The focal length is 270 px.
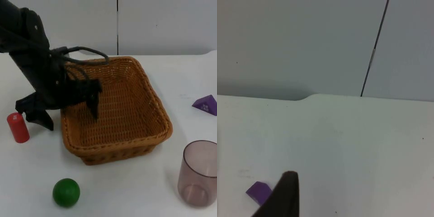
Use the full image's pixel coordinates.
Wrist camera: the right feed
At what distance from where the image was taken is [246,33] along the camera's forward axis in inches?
21.53

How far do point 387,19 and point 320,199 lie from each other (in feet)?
1.153

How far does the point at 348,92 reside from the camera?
678 millimetres

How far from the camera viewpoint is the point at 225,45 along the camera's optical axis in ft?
1.876

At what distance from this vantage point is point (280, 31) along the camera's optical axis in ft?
1.780

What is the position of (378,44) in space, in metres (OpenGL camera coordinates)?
(0.105, 0.126, -0.562)

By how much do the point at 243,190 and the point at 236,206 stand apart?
3.1 centimetres

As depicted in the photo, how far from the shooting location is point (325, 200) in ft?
1.655

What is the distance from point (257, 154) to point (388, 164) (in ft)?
0.879

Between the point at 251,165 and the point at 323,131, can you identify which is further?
the point at 323,131

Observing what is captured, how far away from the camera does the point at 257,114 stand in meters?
0.628

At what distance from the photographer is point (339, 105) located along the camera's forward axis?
66.7 cm

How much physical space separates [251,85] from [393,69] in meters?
0.334

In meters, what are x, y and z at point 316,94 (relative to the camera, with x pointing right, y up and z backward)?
(-0.022, 0.034, -0.685)

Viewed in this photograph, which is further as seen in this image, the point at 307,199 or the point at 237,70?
the point at 237,70

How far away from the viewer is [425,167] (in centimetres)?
57.0

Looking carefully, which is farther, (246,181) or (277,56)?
(277,56)
